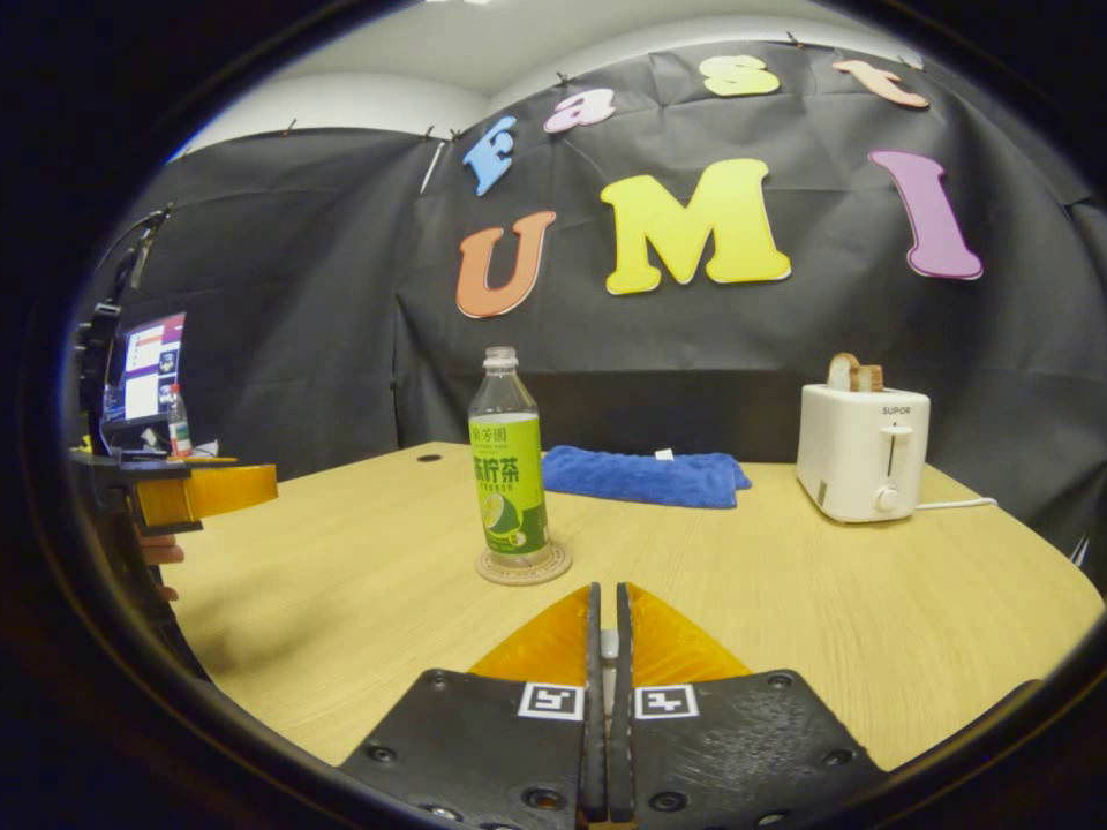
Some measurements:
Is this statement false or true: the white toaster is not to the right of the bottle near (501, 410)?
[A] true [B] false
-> [B]
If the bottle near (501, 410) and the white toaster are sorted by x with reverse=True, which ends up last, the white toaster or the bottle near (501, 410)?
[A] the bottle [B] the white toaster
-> [A]
